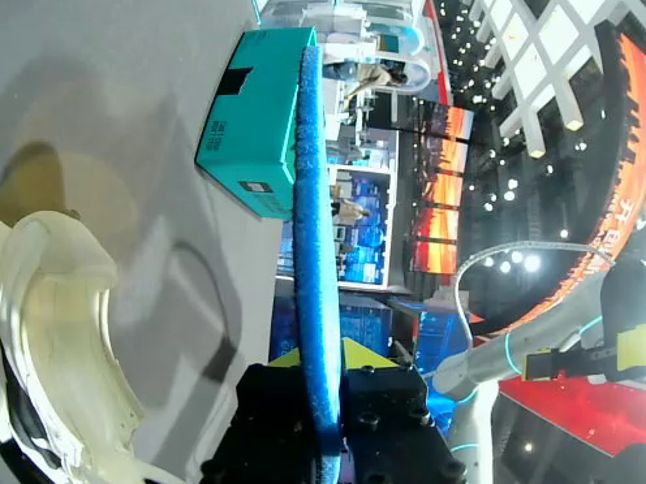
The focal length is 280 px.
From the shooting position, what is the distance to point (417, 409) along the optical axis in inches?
2.63

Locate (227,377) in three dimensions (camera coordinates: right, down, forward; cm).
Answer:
(-22.2, 30.6, 54.5)

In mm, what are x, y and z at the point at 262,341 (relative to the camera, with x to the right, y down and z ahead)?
(-198, 318, 832)

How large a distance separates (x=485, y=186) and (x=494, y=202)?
1.698 feet

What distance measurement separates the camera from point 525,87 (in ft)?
12.521

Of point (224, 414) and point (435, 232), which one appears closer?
point (224, 414)

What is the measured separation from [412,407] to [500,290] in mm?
6049

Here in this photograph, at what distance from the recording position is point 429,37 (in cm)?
486.0

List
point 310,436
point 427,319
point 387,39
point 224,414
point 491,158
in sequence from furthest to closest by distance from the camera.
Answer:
1. point 491,158
2. point 387,39
3. point 427,319
4. point 224,414
5. point 310,436

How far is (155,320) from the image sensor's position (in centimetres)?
31.0

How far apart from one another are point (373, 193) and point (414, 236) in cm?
139.3

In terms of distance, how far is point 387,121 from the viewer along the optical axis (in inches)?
242.91

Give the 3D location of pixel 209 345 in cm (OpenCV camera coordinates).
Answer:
(-22.0, 19.6, 46.9)

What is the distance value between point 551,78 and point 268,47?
5.366 m

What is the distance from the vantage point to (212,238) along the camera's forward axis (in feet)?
1.544

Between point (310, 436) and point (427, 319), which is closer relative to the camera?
point (310, 436)

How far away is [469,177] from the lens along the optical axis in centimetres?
586.8

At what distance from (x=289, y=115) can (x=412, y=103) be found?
6.988m

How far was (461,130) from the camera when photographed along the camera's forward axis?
5.858 meters

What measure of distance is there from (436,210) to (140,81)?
21.424ft

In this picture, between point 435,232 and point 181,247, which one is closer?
point 181,247

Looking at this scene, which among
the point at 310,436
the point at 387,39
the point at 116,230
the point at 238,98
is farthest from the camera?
the point at 387,39

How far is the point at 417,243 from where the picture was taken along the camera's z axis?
20.044 ft
